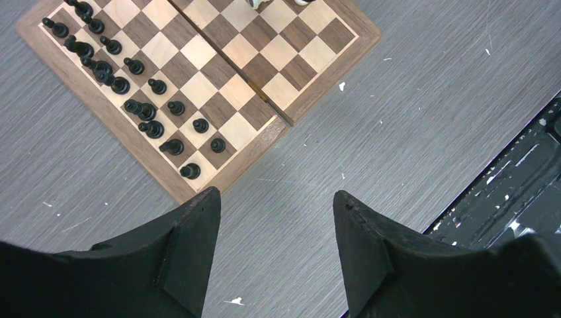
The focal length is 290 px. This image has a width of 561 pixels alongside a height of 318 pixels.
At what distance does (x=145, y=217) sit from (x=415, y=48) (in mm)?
378

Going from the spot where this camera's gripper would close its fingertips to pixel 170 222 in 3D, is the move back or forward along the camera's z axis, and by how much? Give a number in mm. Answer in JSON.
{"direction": "back", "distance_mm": 54}

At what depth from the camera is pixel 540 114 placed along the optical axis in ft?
1.131

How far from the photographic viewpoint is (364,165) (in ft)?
1.109

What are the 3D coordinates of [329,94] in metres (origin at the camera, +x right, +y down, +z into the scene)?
(0.059, -0.079, 0.339)

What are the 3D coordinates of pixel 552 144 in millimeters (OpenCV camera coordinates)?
(330, -19, 343)

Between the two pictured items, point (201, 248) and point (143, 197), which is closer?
point (201, 248)

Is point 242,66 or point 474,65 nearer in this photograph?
point 242,66

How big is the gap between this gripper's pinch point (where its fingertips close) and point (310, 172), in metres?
0.191

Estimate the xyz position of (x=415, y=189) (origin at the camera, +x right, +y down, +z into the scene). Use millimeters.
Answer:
(161, 34, 338)

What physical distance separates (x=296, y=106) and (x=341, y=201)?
0.197 meters

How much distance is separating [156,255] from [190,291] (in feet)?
0.115

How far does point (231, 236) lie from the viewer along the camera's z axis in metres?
0.332

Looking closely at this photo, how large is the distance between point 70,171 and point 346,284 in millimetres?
346

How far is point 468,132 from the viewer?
34.2cm

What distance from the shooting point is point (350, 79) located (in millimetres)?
340

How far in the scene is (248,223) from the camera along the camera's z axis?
33.3 centimetres

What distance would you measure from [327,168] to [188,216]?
0.251 metres

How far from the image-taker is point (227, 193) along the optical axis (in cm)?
33.3

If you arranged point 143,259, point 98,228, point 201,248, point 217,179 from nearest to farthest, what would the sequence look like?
point 143,259, point 201,248, point 217,179, point 98,228

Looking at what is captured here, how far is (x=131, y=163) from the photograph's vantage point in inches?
13.03

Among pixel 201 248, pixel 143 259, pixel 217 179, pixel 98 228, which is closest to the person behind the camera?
pixel 143 259

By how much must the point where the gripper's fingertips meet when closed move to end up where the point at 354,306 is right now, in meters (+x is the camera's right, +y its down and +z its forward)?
(0.030, 0.035, -0.045)

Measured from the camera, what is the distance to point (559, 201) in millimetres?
338

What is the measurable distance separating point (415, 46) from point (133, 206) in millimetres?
384

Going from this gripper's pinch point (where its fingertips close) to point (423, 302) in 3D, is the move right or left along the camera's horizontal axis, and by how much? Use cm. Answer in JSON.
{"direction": "right", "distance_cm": 3.2}
